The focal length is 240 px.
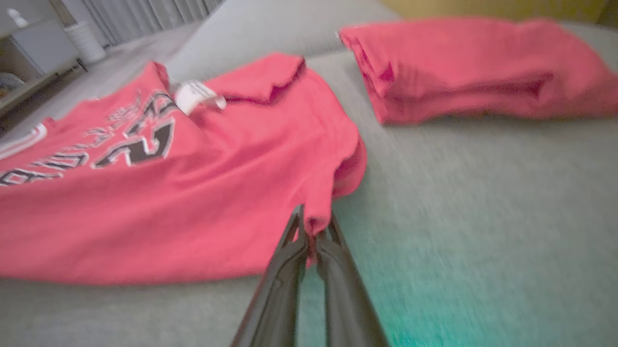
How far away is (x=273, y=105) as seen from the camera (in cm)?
19.5

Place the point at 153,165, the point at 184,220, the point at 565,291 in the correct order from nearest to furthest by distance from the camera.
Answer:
1. the point at 565,291
2. the point at 184,220
3. the point at 153,165

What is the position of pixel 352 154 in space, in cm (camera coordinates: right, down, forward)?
(2.4, -2.1, 13.2)

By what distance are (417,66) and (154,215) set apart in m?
0.176

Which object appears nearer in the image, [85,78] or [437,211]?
[437,211]

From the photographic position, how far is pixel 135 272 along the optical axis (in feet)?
0.384

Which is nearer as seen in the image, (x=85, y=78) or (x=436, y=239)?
(x=436, y=239)

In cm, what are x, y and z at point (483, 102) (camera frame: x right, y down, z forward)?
(10.2, -5.3, 13.7)

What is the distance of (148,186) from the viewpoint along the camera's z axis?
0.154 metres

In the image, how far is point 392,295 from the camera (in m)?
0.098

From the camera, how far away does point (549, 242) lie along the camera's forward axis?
99 millimetres

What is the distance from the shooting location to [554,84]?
0.407 ft

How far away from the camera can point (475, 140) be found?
141mm

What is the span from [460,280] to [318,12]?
1.975 feet

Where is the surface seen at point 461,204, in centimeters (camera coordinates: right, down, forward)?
(7.5, 0.6, 11.7)

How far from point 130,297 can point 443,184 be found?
0.557 feet

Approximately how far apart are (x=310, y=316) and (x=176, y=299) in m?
0.064

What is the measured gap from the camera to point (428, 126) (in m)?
0.156

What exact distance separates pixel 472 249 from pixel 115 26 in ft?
13.930

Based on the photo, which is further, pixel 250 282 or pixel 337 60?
pixel 337 60

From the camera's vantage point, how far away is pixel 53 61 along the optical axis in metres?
1.894

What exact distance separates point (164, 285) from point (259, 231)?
0.053m

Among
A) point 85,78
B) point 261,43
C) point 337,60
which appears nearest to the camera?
point 337,60
